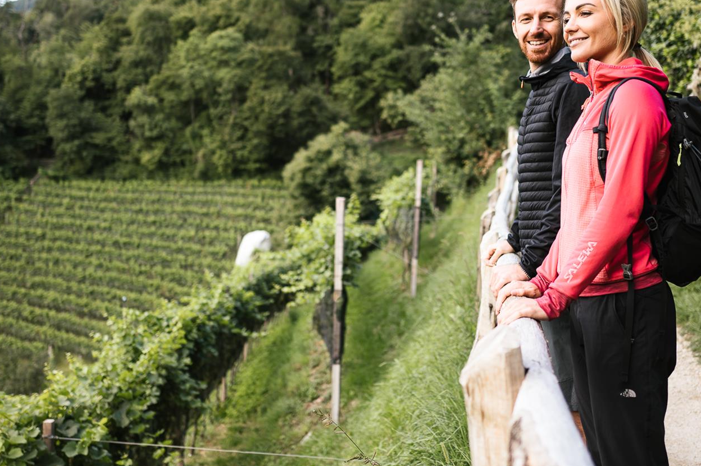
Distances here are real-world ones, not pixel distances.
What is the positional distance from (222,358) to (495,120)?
34.2ft

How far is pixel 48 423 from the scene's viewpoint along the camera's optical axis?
446cm

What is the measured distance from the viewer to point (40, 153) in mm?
42924

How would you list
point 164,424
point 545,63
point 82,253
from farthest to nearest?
point 82,253
point 164,424
point 545,63

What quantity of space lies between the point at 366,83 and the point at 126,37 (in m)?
22.6

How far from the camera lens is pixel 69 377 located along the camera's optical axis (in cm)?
567

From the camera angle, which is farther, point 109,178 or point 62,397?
point 109,178

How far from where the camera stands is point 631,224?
4.66 ft

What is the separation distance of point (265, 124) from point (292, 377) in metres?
27.4

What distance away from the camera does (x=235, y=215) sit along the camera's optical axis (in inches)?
1206

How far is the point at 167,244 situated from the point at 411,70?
21.0 metres

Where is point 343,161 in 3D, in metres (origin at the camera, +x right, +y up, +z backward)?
(-0.30, 3.28, -25.73)

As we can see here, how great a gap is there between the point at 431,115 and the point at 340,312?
10.6 m

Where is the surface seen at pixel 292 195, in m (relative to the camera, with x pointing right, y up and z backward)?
(-2.75, 1.84, -27.16)

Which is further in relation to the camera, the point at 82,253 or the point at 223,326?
the point at 82,253

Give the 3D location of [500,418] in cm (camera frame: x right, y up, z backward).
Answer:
(28, -34, -107)

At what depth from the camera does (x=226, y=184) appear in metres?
35.2

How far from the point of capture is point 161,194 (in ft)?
114

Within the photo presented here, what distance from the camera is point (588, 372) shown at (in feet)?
5.05

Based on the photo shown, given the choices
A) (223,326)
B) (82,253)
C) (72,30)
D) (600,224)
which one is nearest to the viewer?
(600,224)

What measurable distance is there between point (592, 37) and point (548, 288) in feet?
2.46

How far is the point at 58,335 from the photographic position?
23723 millimetres

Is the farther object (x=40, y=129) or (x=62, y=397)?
(x=40, y=129)
